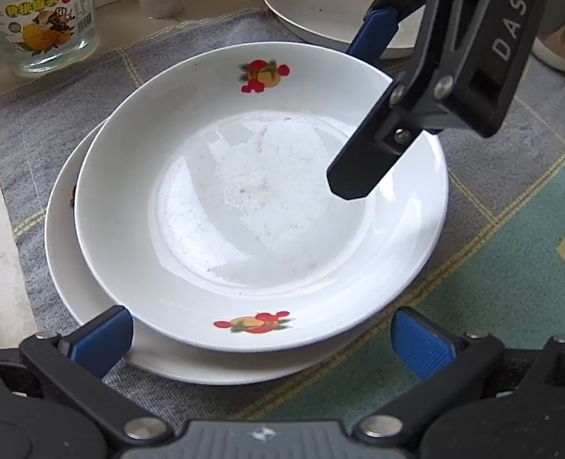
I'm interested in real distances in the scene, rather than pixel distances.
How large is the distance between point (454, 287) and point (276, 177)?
11.6 cm

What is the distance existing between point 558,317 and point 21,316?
12.24 inches

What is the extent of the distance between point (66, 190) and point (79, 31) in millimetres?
201

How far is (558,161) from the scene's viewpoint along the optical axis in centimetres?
28.2

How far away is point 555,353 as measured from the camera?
7.9 centimetres

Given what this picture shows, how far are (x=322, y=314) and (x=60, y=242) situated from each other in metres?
0.120

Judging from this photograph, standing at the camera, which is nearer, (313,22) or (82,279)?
(82,279)

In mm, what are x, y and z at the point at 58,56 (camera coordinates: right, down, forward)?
(-194, -150, 288)

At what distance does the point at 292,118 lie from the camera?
0.220 metres

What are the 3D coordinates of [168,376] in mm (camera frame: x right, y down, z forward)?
(-41, 54, 136)

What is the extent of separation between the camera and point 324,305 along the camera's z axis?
0.517 feet

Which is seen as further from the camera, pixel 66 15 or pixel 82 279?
pixel 66 15

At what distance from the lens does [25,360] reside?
8.2 cm

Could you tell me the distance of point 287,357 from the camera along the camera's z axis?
0.491 feet

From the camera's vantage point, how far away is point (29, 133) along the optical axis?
0.811 ft

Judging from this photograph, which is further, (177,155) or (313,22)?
(313,22)

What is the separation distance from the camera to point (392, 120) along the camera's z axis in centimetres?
12.5

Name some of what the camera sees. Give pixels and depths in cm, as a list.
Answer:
- top plate (263, 198): 19.8 cm
- teal mat (510, 263): 22.3 cm
- grey cloth (53, 112): 25.9 cm
